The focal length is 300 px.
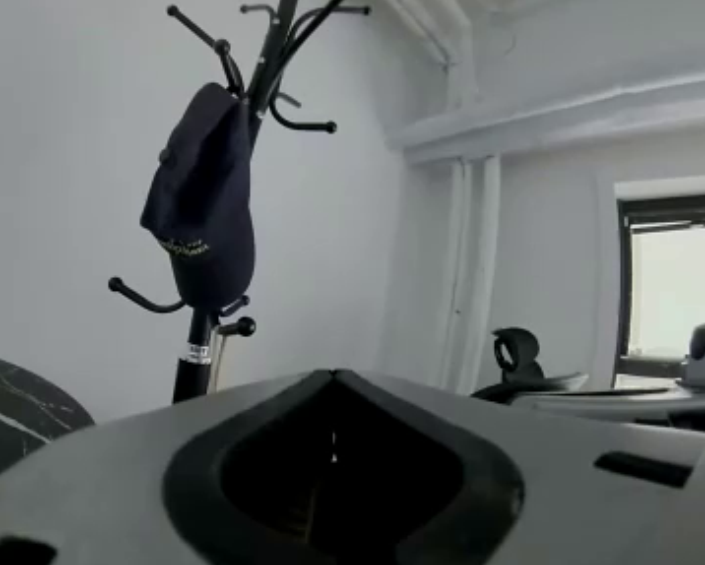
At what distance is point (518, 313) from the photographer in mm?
1437

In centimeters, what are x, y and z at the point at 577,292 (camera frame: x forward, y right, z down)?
(129.0, 109.4, 8.5)

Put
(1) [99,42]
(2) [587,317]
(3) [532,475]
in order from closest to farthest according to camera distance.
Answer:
1. (3) [532,475]
2. (1) [99,42]
3. (2) [587,317]

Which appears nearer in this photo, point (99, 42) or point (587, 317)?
point (99, 42)

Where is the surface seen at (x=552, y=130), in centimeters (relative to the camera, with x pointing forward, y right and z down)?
(115.1, 96.4, -67.4)

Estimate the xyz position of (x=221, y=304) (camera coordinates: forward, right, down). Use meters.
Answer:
(0.362, -0.166, 0.031)

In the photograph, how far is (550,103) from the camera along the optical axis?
1.05m

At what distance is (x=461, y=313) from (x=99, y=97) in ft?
5.92

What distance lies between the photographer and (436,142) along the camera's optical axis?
5.090 ft

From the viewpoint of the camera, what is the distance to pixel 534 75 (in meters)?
1.31

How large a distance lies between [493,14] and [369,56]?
41.20 inches

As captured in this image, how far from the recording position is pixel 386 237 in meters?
1.64

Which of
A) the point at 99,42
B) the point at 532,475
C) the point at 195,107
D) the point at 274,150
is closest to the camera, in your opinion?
the point at 532,475

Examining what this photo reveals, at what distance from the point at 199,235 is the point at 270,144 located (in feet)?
3.14

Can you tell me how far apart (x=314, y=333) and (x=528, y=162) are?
1458 millimetres

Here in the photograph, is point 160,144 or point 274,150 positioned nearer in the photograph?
point 160,144

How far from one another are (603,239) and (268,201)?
5.170 feet

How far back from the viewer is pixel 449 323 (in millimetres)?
1576

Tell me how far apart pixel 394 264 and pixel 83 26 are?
177.0 centimetres

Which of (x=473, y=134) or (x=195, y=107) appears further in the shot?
(x=473, y=134)

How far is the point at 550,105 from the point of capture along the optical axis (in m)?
1.06

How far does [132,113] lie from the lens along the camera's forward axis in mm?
710

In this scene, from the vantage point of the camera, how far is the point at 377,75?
145.4 centimetres
